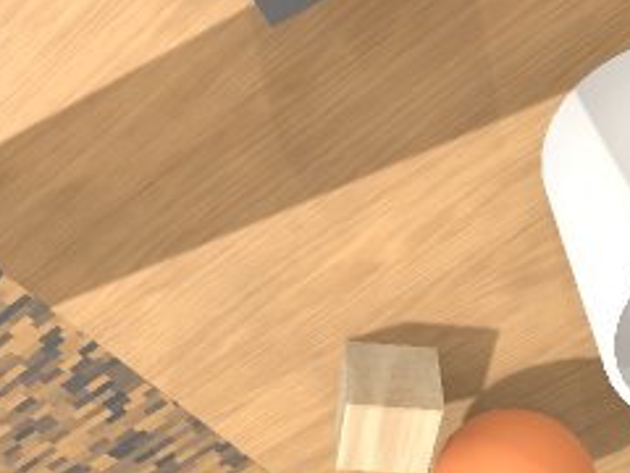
How far away from the viewer does the surface at [237, 187] sit?
a: 913 mm
b: 194 mm
c: 545 mm
d: 325 mm
d
Say the depth of the cube located at [389, 408].
a: 44 mm
b: 171 mm
c: 337 mm
d: 86 mm
c
how far away is the surface at [400, 30] from the camera in this shot
a: 291 mm
b: 411 mm
a
Could you check if the surface at [395, 6] is closer to the camera than 100 mm?
a: Yes
b: No
b
distance camera the surface at [129, 450]
a: 4989 mm
b: 2568 mm
c: 680 mm
d: 1321 mm
d
How far is the surface at [166, 271] from where the picture was taken?
a: 1400 mm
b: 698 mm
c: 2807 mm
d: 348 mm
d
From this vantage point, how far off is the surface at [518, 356]?
a: 370 mm
b: 533 mm
a
From this vantage point, how far off is the surface at [350, 429]?
a: 491 mm
b: 343 mm
b
